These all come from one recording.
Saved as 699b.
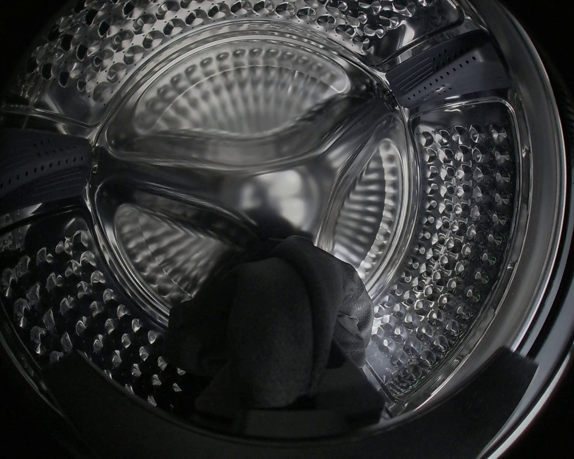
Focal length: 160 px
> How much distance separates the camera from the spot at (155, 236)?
Its depth is about 0.151 m.
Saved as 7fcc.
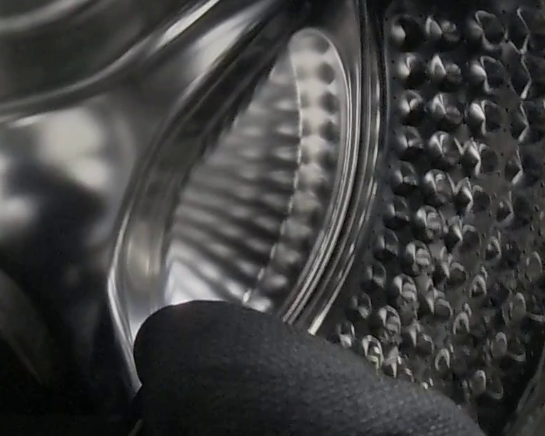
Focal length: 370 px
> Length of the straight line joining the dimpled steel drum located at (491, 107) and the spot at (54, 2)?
Close to 0.251 m.
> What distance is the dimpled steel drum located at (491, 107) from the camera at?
Looks like 0.221 m.
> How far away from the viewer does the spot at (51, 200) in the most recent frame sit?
Maybe 0.148 m.
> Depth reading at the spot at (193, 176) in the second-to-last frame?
I'd say 0.136 m.
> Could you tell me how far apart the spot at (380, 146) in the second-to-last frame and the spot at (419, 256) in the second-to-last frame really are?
They're about 0.194 m apart.
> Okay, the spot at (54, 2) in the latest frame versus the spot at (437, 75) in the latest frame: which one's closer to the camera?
The spot at (54, 2) in the latest frame, it seems.
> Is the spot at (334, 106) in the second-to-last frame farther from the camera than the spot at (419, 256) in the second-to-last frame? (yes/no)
No
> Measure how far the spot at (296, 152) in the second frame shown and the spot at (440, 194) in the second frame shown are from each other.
Estimated: 0.110 m.
